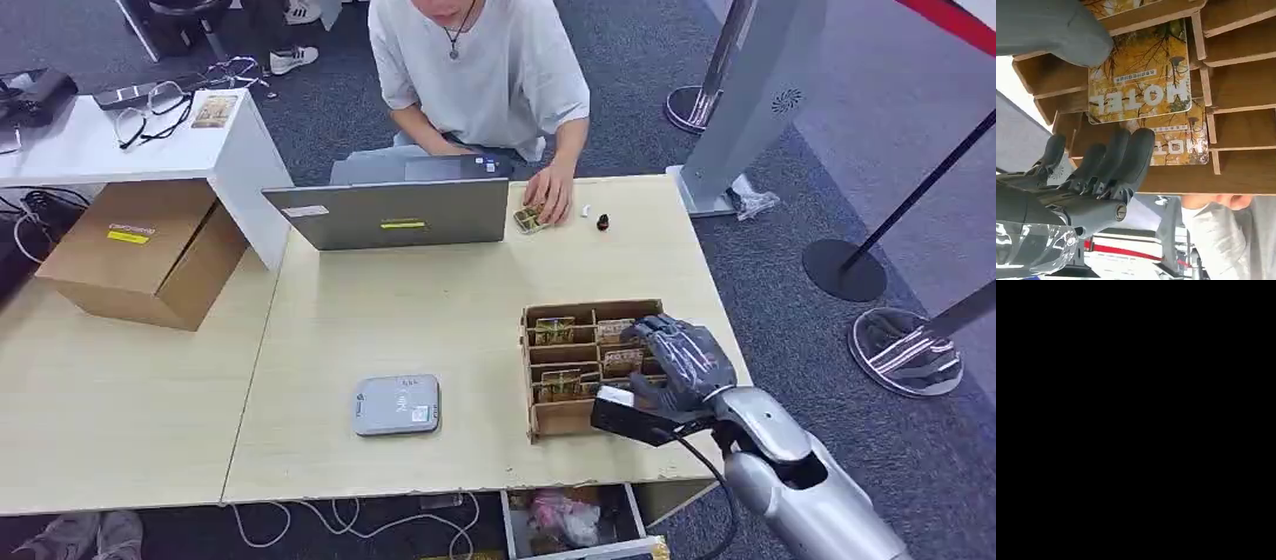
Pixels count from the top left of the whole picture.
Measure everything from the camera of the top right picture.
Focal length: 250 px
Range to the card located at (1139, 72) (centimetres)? The camera is 13.0 centimetres from the card located at (1139, 72).
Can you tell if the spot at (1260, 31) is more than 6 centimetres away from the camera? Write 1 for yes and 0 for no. 1
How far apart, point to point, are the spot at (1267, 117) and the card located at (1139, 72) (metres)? I'd say 0.079 metres.
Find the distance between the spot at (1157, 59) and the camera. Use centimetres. Estimated at 12.8 centimetres.
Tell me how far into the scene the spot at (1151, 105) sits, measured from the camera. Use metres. It's 0.125 metres away.
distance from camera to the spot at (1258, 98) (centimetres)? It's about 13.3 centimetres away.
